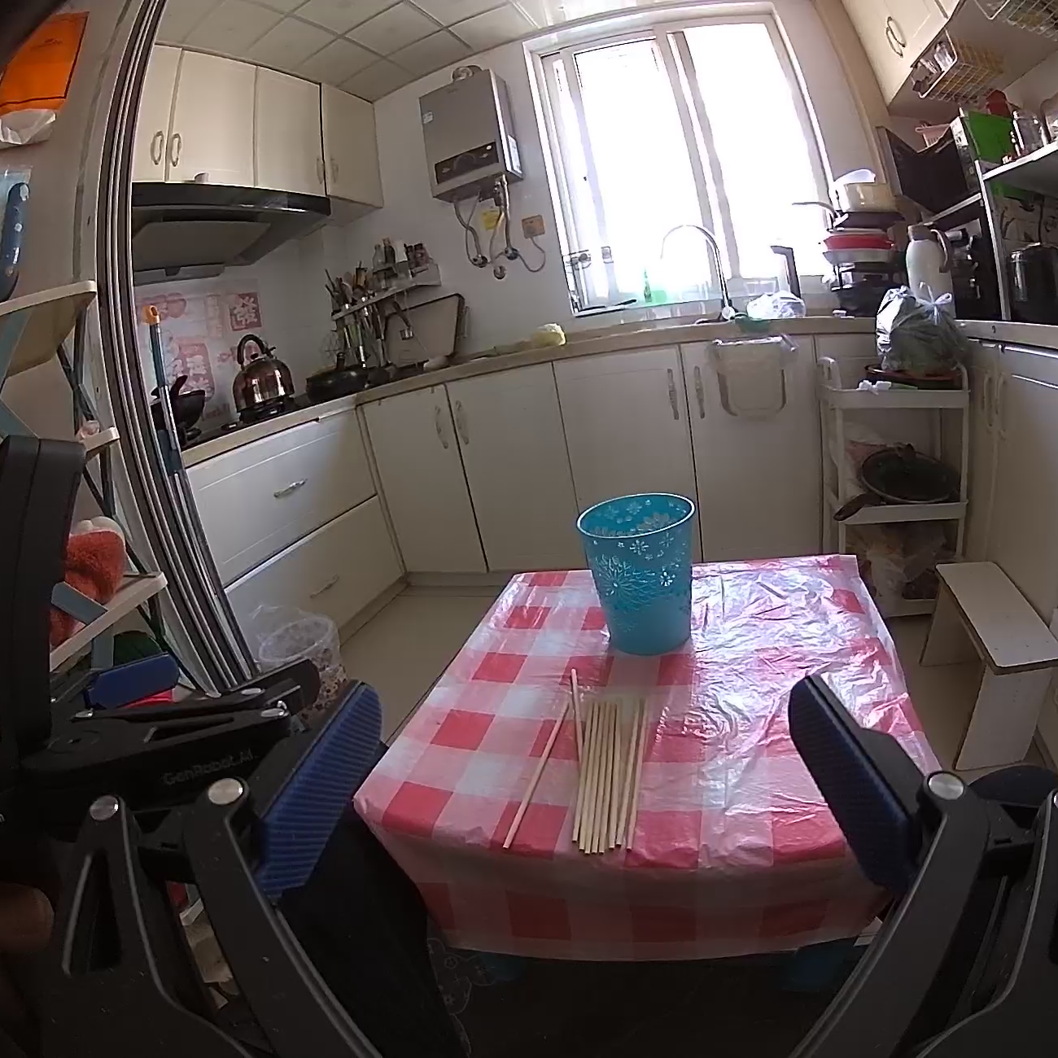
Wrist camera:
### What is the real-world size of the blue cup at its longest?
Around 0.195m

### What gripper opening do I need for the blue cup?
Around 0.110m

### Which is closer: the red-and-white checked plastic cloth, the small white stool?
The red-and-white checked plastic cloth

### How far from the camera would you say the blue cup is?
Around 0.506m

